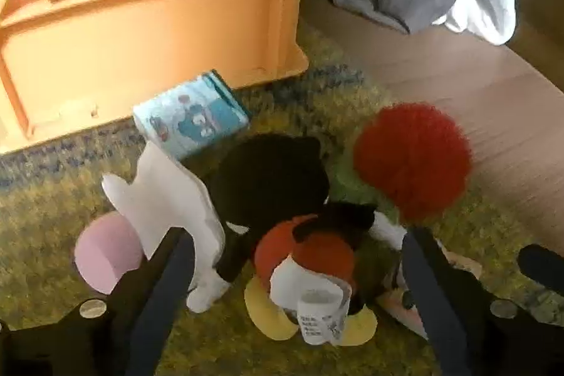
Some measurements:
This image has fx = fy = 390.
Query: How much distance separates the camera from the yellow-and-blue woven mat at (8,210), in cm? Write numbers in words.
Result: twenty-one centimetres
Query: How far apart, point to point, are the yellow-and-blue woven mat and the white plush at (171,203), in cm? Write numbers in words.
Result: thirteen centimetres
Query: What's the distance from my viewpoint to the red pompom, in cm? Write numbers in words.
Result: twenty-one centimetres
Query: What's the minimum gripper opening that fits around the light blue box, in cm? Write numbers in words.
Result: seven centimetres
